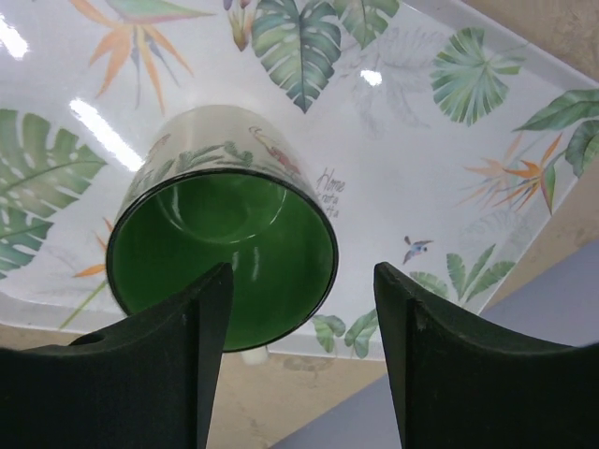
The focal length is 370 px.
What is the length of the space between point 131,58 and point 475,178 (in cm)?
27.0

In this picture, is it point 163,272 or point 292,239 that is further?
point 292,239

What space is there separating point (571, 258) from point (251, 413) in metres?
0.410

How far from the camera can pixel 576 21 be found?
0.266 metres

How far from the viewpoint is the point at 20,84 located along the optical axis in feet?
0.671

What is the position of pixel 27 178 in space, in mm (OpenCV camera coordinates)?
(-177, -33, 230)

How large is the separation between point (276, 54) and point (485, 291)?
1.013 feet

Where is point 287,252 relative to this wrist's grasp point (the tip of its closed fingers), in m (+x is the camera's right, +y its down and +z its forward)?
(-0.010, -0.001, 0.085)

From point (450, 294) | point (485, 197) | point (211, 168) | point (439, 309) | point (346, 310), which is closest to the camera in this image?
point (439, 309)

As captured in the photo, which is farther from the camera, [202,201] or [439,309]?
[202,201]

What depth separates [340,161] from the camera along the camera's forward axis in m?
0.272

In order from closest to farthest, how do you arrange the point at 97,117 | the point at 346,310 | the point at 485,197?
the point at 97,117 < the point at 485,197 < the point at 346,310

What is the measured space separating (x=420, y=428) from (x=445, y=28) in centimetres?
24.6

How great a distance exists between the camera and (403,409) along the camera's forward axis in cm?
10.4

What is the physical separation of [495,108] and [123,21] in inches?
10.27

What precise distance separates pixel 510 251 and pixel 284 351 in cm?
24.3

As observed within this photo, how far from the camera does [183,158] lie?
0.152m

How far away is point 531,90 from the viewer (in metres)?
0.281

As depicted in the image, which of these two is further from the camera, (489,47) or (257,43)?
(489,47)

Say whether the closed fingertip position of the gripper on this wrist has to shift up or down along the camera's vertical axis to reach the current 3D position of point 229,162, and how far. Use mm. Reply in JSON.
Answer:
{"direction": "up", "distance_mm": 42}

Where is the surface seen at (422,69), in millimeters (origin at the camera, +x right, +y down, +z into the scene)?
(80, -110, 252)

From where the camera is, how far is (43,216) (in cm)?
24.5

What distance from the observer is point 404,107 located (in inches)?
10.32

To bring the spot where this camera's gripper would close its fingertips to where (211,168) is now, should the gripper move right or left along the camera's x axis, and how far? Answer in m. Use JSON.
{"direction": "left", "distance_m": 0.034}

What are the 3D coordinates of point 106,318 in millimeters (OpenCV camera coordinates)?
(-161, 72, 294)

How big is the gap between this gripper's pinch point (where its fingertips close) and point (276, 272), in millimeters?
83

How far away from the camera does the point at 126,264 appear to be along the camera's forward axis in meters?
0.168
